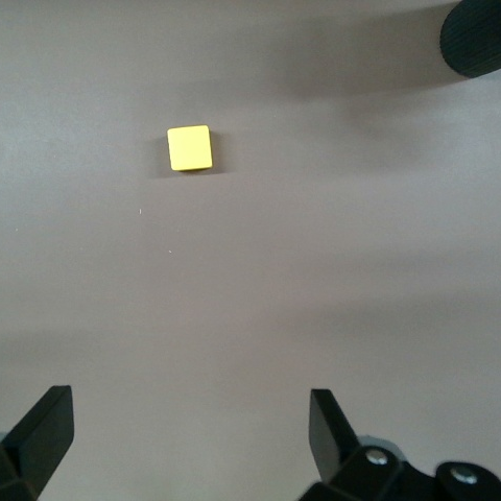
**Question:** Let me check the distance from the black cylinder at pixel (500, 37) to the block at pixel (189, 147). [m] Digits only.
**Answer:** 0.344

